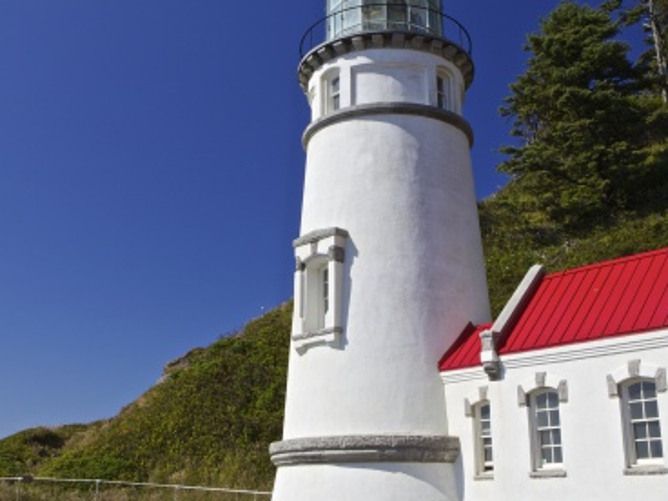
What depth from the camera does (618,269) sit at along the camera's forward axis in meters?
14.5

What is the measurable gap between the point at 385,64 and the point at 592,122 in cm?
1809

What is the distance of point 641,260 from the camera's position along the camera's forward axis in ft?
46.8

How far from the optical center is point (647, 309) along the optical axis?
12731 millimetres

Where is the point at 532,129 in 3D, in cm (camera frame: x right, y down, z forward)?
(1160, -705, 4388)

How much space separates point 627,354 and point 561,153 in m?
21.4

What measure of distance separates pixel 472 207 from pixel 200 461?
13.0m

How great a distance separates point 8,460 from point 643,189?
27686mm

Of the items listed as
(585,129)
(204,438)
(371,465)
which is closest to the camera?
(371,465)

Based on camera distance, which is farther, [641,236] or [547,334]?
[641,236]

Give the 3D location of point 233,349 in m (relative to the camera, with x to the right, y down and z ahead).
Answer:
(-4.11, 4.02, 31.02)

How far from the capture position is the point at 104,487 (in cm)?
2299

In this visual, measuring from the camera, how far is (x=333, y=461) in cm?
1481

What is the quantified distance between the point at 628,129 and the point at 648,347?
75.9 ft

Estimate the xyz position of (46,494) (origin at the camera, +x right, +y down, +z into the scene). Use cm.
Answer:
(-790, 670, 2104)

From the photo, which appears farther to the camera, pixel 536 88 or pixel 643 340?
pixel 536 88

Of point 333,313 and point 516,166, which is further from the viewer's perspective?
point 516,166

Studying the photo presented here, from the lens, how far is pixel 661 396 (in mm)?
12002

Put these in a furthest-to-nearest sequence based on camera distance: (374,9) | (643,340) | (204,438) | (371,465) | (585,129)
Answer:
(585,129) → (204,438) → (374,9) → (371,465) → (643,340)

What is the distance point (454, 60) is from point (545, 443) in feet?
29.0

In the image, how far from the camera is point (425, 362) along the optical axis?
1527 centimetres

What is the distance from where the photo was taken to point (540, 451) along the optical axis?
535 inches

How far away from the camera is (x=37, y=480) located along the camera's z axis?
75.6ft
